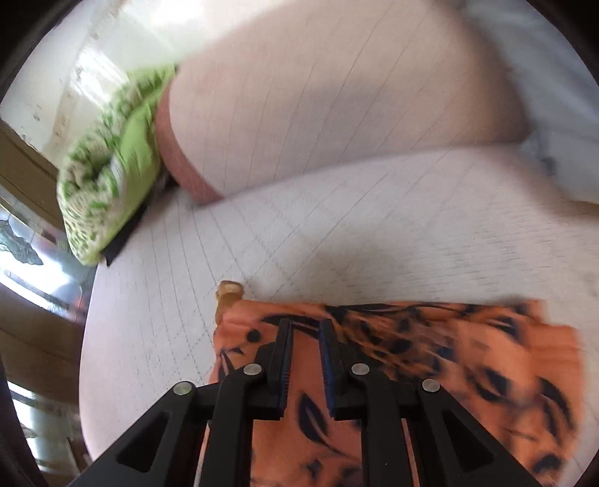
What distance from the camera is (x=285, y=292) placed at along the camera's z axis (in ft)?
0.631

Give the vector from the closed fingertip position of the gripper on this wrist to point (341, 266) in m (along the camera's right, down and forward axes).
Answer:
(0.028, -0.034, 0.050)

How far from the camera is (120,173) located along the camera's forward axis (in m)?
0.227

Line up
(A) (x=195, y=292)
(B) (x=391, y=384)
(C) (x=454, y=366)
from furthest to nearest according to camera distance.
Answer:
1. (A) (x=195, y=292)
2. (C) (x=454, y=366)
3. (B) (x=391, y=384)

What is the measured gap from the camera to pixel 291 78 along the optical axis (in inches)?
6.79

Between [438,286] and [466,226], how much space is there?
5.5 cm

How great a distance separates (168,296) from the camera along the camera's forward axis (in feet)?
0.895

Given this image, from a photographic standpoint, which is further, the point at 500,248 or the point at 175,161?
the point at 175,161

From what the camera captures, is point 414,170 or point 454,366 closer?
point 454,366

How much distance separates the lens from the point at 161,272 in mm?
307

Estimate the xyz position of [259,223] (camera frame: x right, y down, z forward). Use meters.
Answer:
(-0.049, -0.044, 0.251)

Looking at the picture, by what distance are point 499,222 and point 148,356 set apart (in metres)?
0.413

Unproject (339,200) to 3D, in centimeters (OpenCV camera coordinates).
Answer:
(3.4, -6.0, 21.5)

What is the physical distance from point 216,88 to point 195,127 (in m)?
0.059

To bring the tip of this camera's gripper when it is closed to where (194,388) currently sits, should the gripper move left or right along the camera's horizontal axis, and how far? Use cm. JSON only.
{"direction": "left", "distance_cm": 4.0}

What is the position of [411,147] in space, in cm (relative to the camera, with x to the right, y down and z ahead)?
(11.4, -12.2, 20.3)

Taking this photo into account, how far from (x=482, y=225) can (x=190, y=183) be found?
0.373 meters

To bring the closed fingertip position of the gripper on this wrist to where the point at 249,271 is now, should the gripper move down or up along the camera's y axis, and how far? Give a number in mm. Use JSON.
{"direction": "up", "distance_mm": 28}

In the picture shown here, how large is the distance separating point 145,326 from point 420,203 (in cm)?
37.5

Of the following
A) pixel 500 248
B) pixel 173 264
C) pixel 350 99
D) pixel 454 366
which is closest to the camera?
pixel 454 366

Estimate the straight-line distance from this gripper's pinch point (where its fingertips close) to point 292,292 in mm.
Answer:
62

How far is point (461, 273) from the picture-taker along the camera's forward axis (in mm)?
131

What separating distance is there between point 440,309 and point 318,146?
0.204m

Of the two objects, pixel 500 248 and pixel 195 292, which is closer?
pixel 500 248

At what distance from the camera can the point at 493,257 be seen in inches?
4.80

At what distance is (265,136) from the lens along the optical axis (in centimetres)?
23.1

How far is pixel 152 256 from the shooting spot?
0.336 metres
